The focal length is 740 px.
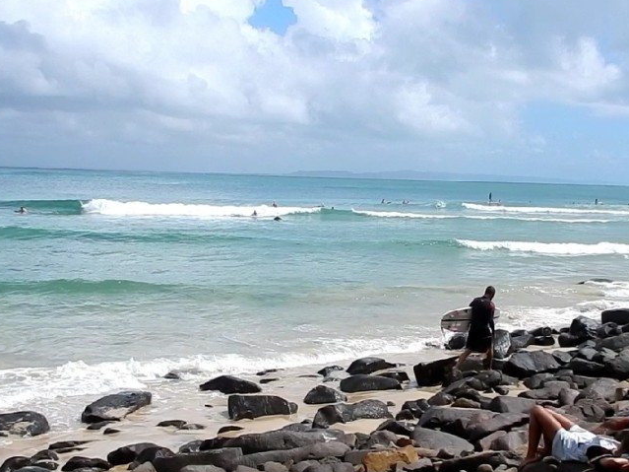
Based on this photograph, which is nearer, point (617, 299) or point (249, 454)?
point (249, 454)

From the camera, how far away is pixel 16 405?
10561 mm

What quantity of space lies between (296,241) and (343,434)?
26.6 m

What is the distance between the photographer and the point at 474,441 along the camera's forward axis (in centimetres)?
771

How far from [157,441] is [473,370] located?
16.5ft

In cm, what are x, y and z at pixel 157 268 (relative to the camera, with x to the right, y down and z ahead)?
(-518, 108, 2537)

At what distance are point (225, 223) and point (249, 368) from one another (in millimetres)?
35363

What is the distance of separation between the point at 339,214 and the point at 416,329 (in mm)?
41682

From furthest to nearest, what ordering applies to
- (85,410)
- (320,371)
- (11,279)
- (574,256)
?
(574,256), (11,279), (320,371), (85,410)

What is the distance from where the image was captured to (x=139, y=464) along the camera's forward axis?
786 cm

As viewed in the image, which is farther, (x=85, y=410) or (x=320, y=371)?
(x=320, y=371)

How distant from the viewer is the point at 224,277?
75.8 ft

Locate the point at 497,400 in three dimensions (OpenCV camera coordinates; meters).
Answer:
(2.24, 2.01, 8.93)

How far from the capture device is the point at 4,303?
18.4 meters

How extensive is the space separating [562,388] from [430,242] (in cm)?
2534

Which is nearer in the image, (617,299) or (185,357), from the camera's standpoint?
(185,357)

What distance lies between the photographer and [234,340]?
14712 mm

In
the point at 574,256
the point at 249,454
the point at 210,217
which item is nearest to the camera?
the point at 249,454

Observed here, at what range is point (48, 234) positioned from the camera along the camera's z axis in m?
36.9

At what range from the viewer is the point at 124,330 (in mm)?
15440

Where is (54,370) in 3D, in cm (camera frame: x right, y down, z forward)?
(-413, 214, 1232)

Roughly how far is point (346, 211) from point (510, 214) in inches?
569

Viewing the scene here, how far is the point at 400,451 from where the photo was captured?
6.80 m
